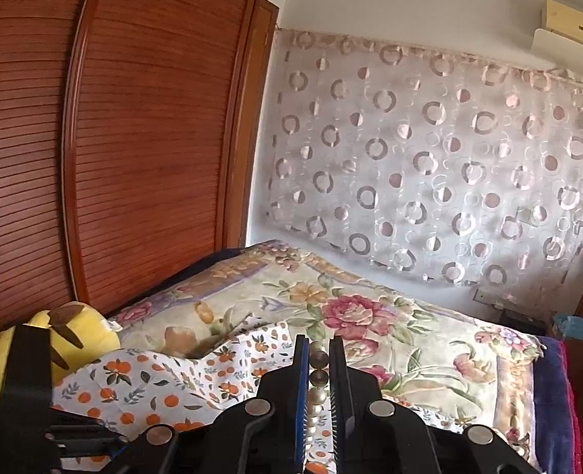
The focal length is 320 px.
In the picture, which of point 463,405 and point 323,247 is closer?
point 463,405

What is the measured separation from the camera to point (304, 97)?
206.3cm

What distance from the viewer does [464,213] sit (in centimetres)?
172.8

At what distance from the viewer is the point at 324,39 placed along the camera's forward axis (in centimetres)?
189.6

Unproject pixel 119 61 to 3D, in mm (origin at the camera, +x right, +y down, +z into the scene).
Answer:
(-518, -531, 734)

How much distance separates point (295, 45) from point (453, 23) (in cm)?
110.6

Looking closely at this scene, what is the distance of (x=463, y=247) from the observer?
1.771 metres

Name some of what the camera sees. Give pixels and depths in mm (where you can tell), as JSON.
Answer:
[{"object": "yellow plush toy", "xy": [58, 338], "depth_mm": 517}, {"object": "beige bead necklace", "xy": [318, 399]}, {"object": "wooden wardrobe", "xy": [63, 127], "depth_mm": 658}]

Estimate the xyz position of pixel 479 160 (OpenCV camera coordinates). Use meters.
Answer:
(1.098, -0.480, 1.606)

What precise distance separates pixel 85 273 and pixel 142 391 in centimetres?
63.7

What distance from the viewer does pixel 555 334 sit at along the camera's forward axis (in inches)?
47.06

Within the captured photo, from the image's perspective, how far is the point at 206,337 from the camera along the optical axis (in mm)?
875

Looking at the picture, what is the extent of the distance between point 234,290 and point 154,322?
337mm

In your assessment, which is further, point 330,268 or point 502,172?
point 502,172

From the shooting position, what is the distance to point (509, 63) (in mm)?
1362

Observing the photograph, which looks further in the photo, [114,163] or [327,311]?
[327,311]

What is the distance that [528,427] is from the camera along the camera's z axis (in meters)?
0.587

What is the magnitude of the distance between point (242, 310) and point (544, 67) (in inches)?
84.12
